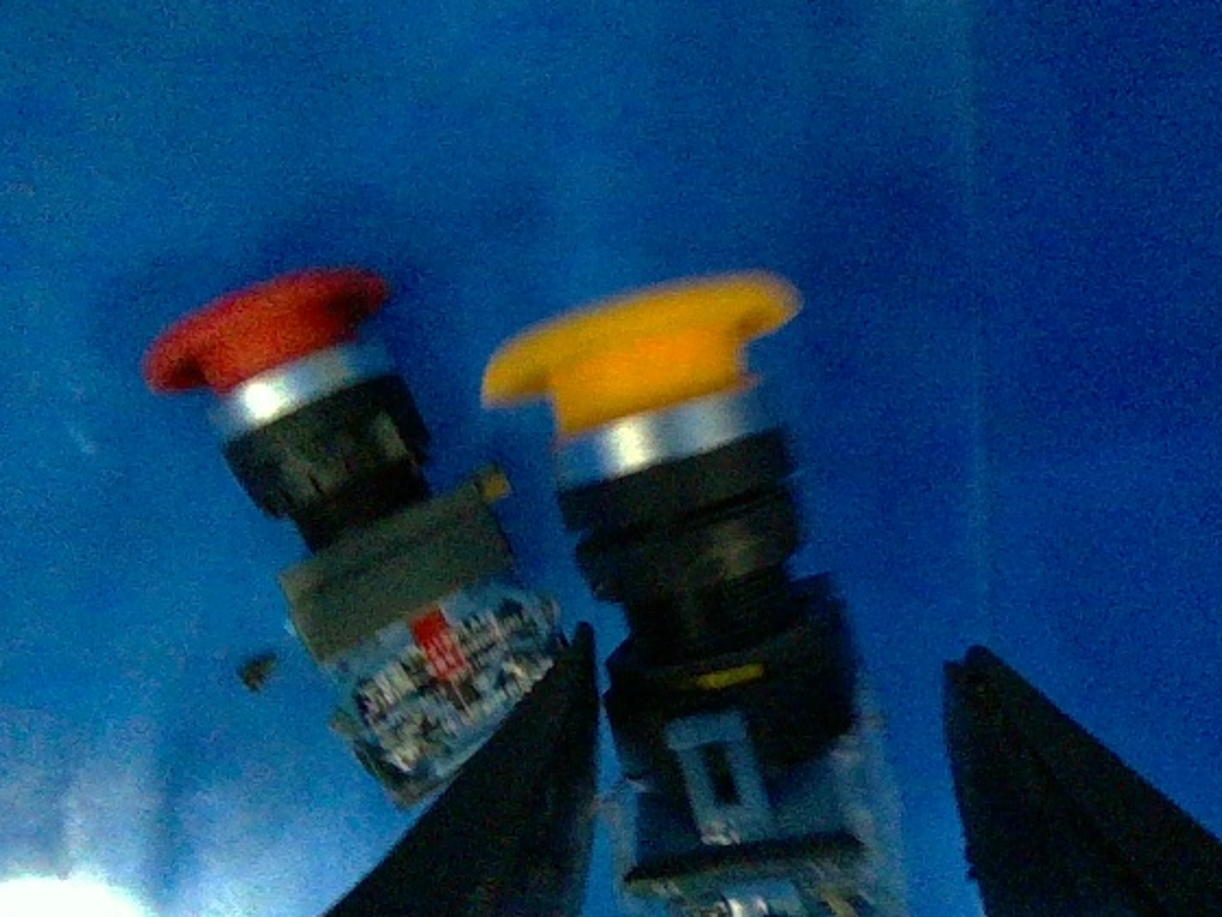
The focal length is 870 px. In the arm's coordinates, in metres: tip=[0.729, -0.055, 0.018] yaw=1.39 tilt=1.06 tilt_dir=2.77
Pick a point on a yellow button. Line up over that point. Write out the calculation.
Yellow button: pixel (666, 560)
Where the gripper would land: (766, 675)
Gap right in the picture ≈ -0.014 m
Gap up in the picture ≈ 0.011 m
Picture right, in the arm's axes = (cos(yaw), sin(yaw)) = (cos(1.39), sin(1.39)) = (0.180, 0.984)
Picture up, in the arm's axes = (-sin(yaw), cos(yaw)) = (-0.984, 0.180)
Move = gap right × picture right + gap up × picture up = -0.014 × (0.180, 0.984) + 0.011 × (-0.984, 0.180) = (-0.013, -0.012) m
Goal = tip + move = (0.729, -0.055) + (-0.013, -0.012) = (0.716, -0.067) m
Distance to move = √((-0.013)² + (-0.012)²) = 0.018 m
Lined up already (within 0.02 m)? 0.018 < 0.02, so yes
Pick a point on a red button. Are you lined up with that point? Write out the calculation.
Red button: pixel (330, 494)
Where the gripper would land: (766, 675)
Gap right in the picture ≈ -0.054 m
Gap up in the picture ≈ 0.027 m
Picture right, in the arm's axes = (cos(yaw), sin(yaw)) = (cos(1.39), sin(1.39)) = (0.180, 0.984)
Picture up, in the arm's axes = (-sin(yaw), cos(yaw)) = (-0.984, 0.180)
Move = gap right × picture right + gap up × picture up = -0.054 × (0.180, 0.984) + 0.027 × (-0.984, 0.180) = (-0.036, -0.048) m
Goal = tip + move = (0.729, -0.055) + (-0.036, -0.048) = (0.693, -0.103) m
Distance to move = √((-0.036)² + (-0.048)²) = 0.060 m
Lined up (within 0.02 m)? 0.060 ≥ 0.02, so no
